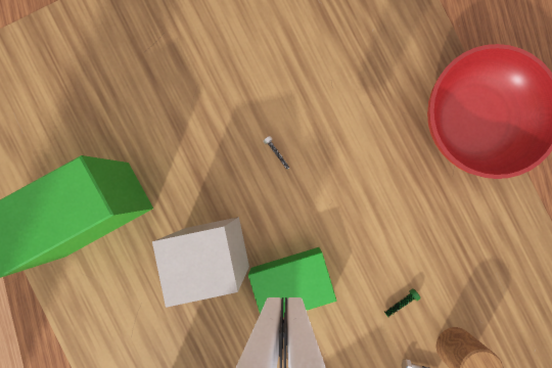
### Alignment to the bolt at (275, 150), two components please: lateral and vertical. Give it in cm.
Left: 0.9 centimeters, up: 9.0 centimeters.

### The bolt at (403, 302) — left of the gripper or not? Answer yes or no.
No.

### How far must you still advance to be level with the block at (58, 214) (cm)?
2.8 centimeters.

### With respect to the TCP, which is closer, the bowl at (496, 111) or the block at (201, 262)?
The block.

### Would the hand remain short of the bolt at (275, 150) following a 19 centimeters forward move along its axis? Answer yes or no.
No.

